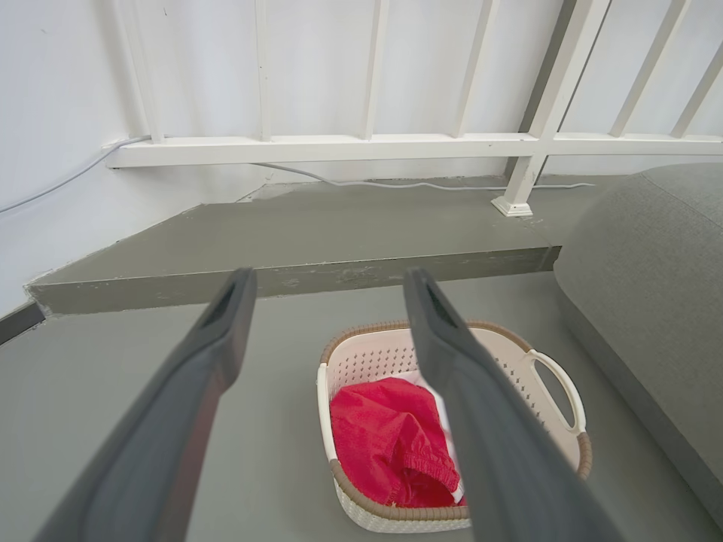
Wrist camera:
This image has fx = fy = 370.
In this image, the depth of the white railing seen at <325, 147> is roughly 68.9 centimeters.
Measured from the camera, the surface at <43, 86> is 45.4 centimeters away.
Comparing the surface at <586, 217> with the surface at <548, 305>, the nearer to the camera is the surface at <586, 217>.
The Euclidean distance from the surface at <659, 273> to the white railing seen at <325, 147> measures 54.5 centimeters.
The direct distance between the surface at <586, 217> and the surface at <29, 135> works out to 87.7 centimeters.
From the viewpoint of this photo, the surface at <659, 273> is 51.4 centimeters away.
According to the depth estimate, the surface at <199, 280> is 64.8 centimeters from the camera.
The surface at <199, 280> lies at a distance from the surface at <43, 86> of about 37.9 centimeters.
